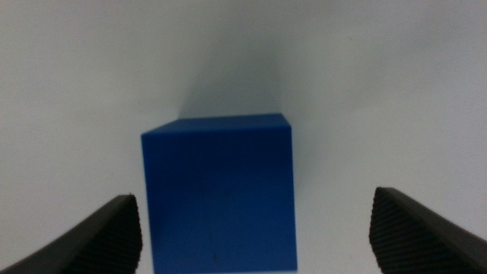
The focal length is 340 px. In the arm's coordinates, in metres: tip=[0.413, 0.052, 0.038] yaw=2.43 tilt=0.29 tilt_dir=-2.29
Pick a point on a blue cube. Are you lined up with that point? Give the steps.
Blue cube: pixel (218, 192)
Spot straight below the gripper: (259, 226)
Error right in the picture ≈ -0.014 m
Error up in the picture ≈ 0.013 m
Picture right, in the arm's axes = (cos(yaw), sin(yaw)) = (cos(2.43), sin(2.43)) = (-0.757, 0.653)
Picture up, in the arm's axes = (-sin(yaw), cos(yaw)) = (-0.653, -0.757)
Move = error right × picture right + error up × picture up = -0.014 × (-0.757, 0.653) + 0.013 × (-0.653, -0.757) = (0.002, -0.019) m
New position = tip + move = (0.413, 0.052) + (0.002, -0.019) = (0.415, 0.033) m
Distance to move = √(0.002² + (-0.019)²) = 0.019 m
Lined up (within 0.02 m)? 0.019 < 0.02, so yes
